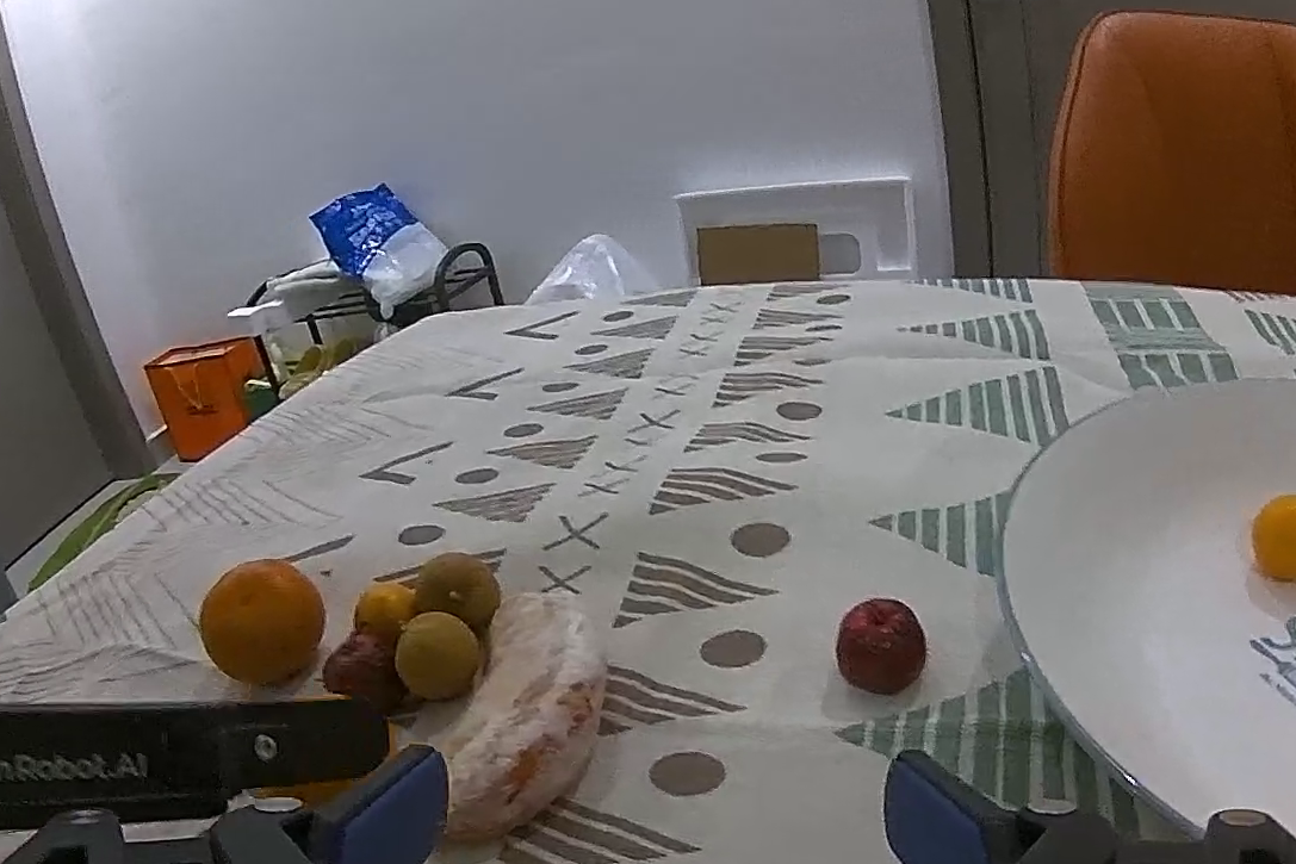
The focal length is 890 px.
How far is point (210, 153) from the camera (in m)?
1.994
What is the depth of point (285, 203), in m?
2.017
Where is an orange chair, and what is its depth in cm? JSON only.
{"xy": [1295, 155], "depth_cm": 55.0}
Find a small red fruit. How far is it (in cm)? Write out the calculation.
Position in the image: (880, 644)
Edges: (881, 597), (881, 695)
Size in pixels = 695 - 597 = 98 px
Real size ≈ 2.5 cm
Depth = focal length * real size / size in pixels = 890 * 2.5 / 98 = 22.7 cm
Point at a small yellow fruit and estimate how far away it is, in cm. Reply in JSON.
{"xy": [1289, 536], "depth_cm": 20.8}
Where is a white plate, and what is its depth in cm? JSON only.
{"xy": [1152, 620], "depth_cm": 21.6}
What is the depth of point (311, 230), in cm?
204.0
